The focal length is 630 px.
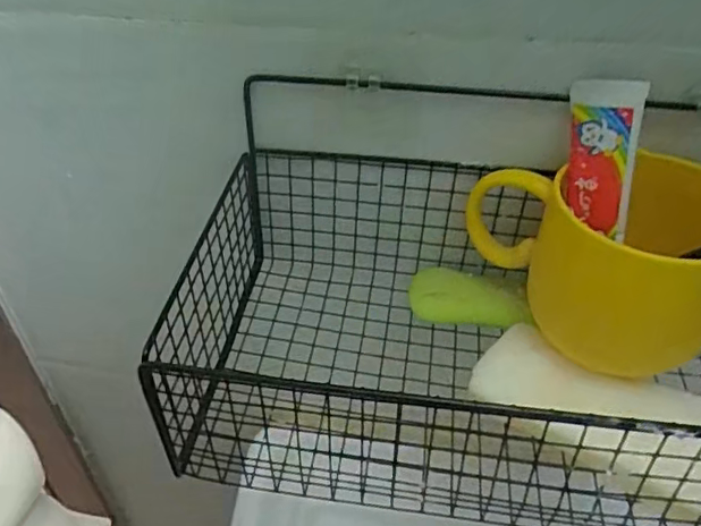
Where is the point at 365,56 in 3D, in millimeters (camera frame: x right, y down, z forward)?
(7, -103, 313)

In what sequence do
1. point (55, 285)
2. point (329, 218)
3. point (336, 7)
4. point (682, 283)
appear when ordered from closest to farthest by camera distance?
point (682, 283), point (336, 7), point (329, 218), point (55, 285)

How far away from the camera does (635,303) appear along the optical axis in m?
0.282

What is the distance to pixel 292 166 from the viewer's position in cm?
35.6

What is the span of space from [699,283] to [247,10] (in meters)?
0.232

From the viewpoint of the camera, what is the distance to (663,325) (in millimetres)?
287

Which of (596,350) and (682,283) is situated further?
(596,350)

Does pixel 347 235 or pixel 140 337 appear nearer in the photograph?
pixel 347 235

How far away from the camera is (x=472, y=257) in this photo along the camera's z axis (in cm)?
38.4

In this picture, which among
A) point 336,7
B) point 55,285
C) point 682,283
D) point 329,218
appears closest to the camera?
point 682,283

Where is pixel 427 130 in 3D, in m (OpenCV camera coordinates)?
(0.040, -0.070, 0.335)

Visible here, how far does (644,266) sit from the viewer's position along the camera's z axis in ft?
0.877

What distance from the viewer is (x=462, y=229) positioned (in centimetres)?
37.2

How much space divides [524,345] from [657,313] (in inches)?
2.76

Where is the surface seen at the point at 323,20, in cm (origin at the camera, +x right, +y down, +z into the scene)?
(-1.4, -12.2, 31.5)

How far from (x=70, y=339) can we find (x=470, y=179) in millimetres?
342

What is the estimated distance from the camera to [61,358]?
517mm

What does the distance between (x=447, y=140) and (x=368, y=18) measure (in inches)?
2.99

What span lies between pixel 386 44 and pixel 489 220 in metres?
0.118

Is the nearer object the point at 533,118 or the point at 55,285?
the point at 533,118

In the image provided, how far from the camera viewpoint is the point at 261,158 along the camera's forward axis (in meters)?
0.356

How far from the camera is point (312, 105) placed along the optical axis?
329 millimetres

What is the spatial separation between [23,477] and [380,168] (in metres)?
0.241
